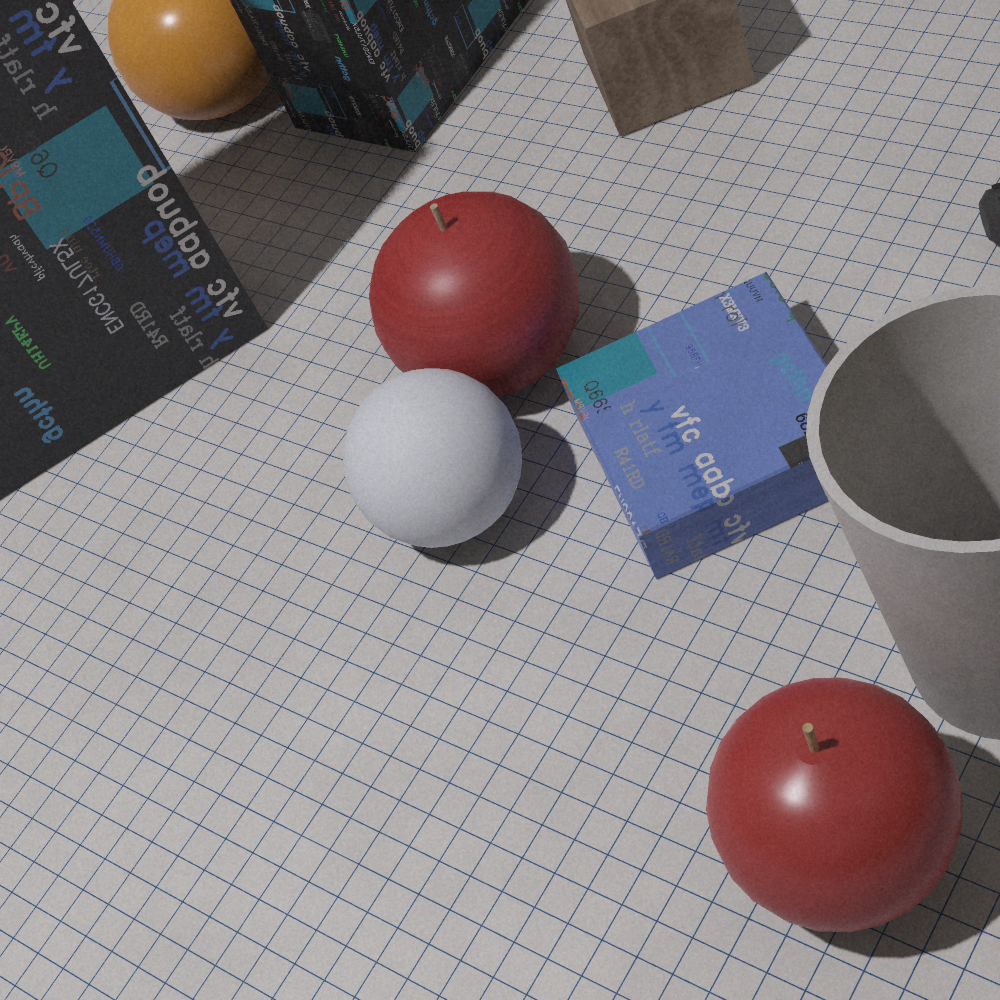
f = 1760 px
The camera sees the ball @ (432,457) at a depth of 0.53 m.
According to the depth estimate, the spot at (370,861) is 0.51 m from the camera.
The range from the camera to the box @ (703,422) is 0.54 m.
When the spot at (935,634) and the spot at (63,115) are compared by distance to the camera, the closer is the spot at (935,634).
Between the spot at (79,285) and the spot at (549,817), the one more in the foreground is the spot at (549,817).
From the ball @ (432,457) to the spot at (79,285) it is 0.16 m.
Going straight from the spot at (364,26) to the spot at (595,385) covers 0.18 m.
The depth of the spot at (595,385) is 0.56 m.
